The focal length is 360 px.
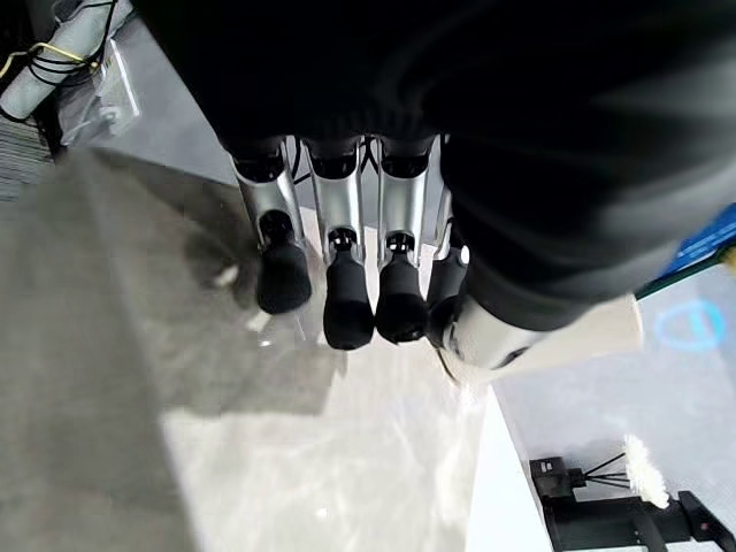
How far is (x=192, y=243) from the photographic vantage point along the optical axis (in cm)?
12.2

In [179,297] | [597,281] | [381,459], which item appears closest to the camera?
[597,281]

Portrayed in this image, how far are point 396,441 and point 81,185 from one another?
0.170m

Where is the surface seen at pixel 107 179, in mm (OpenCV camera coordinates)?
(-80, -35, 109)

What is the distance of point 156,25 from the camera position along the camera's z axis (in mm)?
62

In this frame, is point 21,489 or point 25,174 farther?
point 25,174

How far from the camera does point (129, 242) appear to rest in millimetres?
108

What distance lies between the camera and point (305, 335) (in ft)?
0.498

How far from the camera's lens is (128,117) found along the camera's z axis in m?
0.737

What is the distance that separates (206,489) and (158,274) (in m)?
0.065

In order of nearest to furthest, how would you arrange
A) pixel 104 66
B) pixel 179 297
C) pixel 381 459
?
pixel 179 297 → pixel 381 459 → pixel 104 66

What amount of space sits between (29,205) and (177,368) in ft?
0.203

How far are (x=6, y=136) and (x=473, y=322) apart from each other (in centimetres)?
107.0

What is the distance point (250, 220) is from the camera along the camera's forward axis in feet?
0.462

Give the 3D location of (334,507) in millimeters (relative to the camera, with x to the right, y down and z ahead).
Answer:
(-17, 83, 144)

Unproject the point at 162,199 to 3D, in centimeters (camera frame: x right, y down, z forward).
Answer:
(-6.9, -3.2, 11.8)

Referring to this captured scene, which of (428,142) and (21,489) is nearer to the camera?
(21,489)

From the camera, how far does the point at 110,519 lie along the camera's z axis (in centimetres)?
8.8

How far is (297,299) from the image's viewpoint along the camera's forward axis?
13.5 centimetres

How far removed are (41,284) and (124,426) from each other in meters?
0.044

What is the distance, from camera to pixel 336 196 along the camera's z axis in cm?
13.4

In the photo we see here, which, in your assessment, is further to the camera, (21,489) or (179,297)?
(179,297)

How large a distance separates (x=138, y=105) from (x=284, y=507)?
0.880 m
